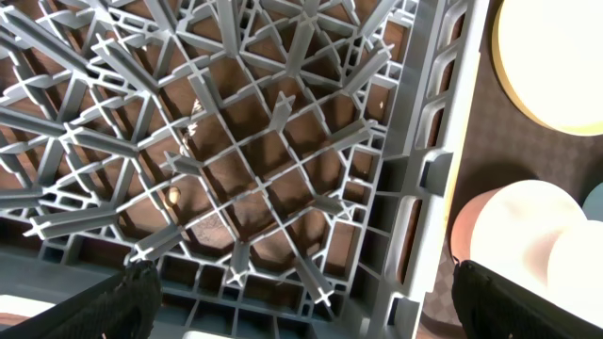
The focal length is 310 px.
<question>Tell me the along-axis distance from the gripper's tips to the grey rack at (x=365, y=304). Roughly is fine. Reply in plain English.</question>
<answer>The approach depth from the fingertips to the grey rack is about 10 centimetres.</answer>
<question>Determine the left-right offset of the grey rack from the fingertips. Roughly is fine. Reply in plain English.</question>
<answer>The side offset from the fingertips to the grey rack works out to 5 centimetres to the right.</answer>
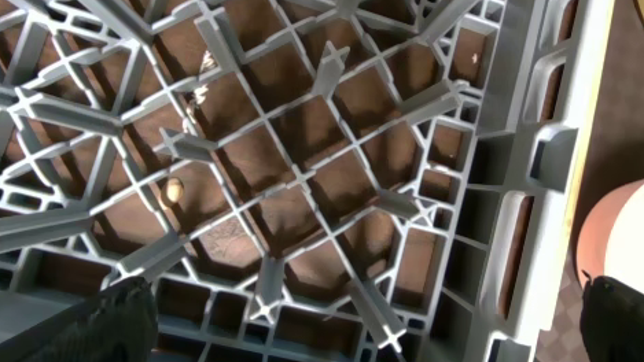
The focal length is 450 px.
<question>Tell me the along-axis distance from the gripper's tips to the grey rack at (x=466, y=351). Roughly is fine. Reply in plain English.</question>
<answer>The approach depth from the fingertips to the grey rack is about 8 centimetres.</answer>
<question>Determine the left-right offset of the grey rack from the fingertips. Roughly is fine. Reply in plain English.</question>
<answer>The side offset from the fingertips to the grey rack works out to 5 centimetres to the right.</answer>
